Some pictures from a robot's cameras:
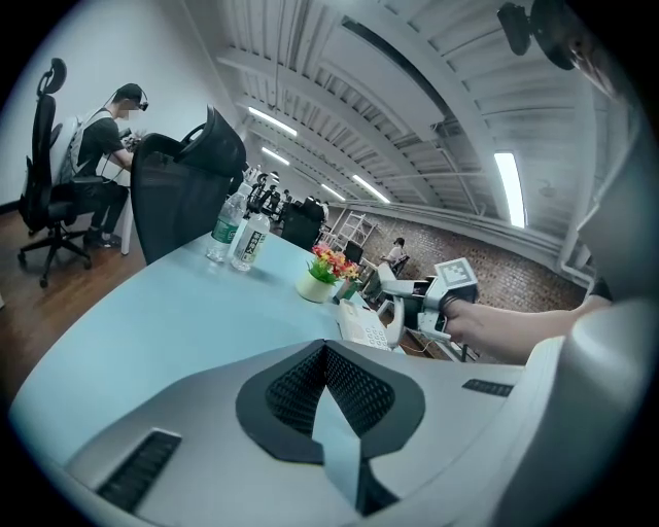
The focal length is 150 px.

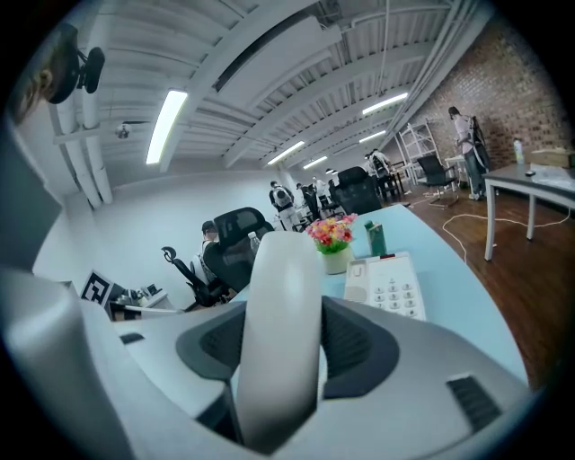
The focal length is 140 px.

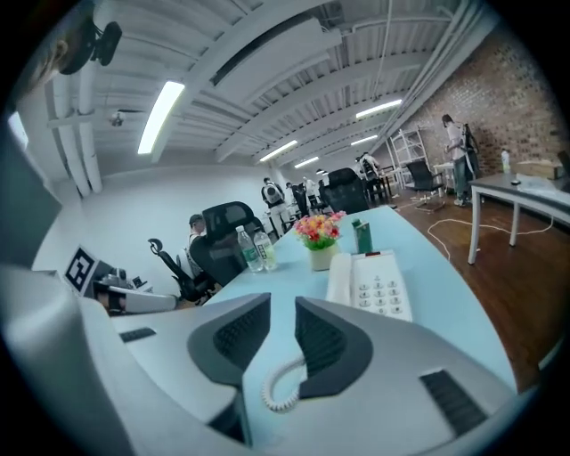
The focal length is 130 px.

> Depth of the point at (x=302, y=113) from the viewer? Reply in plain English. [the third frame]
Looking through the camera, the point at (x=302, y=113) is about 287.3 centimetres away.
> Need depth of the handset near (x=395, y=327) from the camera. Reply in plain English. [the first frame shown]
The camera sees the handset near (x=395, y=327) at a depth of 29.0 centimetres.
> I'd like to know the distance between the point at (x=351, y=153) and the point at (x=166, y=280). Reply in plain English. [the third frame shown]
The actual distance between the point at (x=351, y=153) and the point at (x=166, y=280) is close to 650.9 centimetres.
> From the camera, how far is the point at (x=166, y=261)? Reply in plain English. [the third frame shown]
Seen from the camera, the point at (x=166, y=261) lies at a depth of 117.5 centimetres.
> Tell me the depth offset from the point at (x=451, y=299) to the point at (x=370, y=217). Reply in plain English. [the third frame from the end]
Along the depth axis, the point at (x=370, y=217) lies beyond the point at (x=451, y=299) by 523.2 centimetres.
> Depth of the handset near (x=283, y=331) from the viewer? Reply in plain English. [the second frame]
Relative to the camera, the handset near (x=283, y=331) sits at a depth of 8.0 centimetres.
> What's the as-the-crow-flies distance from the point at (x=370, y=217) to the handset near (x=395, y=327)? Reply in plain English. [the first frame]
The point at (x=370, y=217) and the handset near (x=395, y=327) are 566.4 centimetres apart.
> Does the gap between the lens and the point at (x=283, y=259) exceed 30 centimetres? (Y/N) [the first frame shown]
Y
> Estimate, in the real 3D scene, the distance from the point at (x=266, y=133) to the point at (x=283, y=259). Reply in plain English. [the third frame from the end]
Measured in 3D, the distance from the point at (x=266, y=133) to the point at (x=283, y=259) is 527.8 centimetres.
